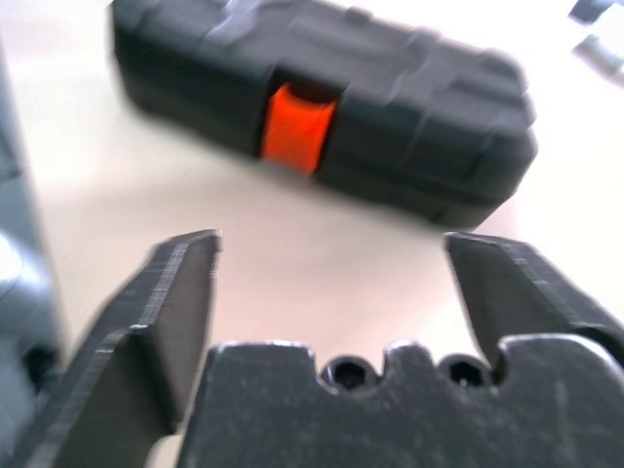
In this image, is the spot at pixel [266, 121] over 300 mm away from the camera?
Answer: No
What's the depth to the spot at pixel [365, 98], in millimetres?
Answer: Roughly 178 mm
Please tell me the depth of the spot at pixel [275, 58] as seen from the camera. Measure in millimetres.
Answer: Roughly 183 mm
Camera distance of the spot at pixel [367, 141], in millimetres?
Answer: Roughly 186 mm
Is the spot at pixel [482, 351] at a shallower depth than the spot at pixel [226, 43]?
Answer: Yes
Find the distance between the spot at pixel [133, 334] and the camera. Measure in millimetres.
Answer: Roughly 61 mm
Kindly provide the distance between the spot at pixel [266, 121] and the spot at pixel [133, 334]. Measure in millimetres.
Answer: Roughly 152 mm
